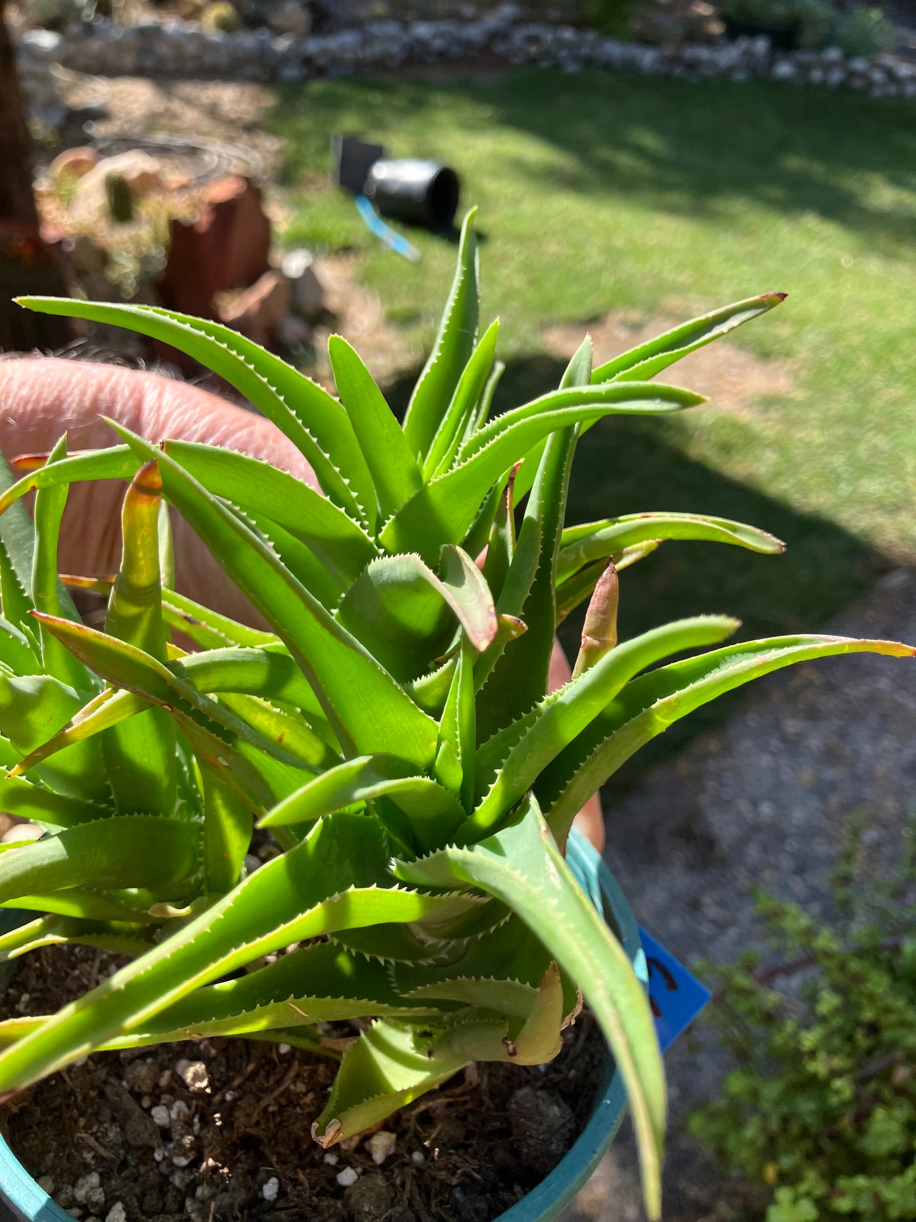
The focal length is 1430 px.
When you look at this photo, can you tell me which of the two, the blue plastic plant tag at pixel (670, 991) or the green succulent leaf at pixel (541, 590), is positioned farther away from the camera that took it?
blue plastic plant tag

What distance separates the green succulent leaf at pixel (541, 590) from the blue plastic plant tag at pixel (670, 991) in mm? Leave out the unit.
113

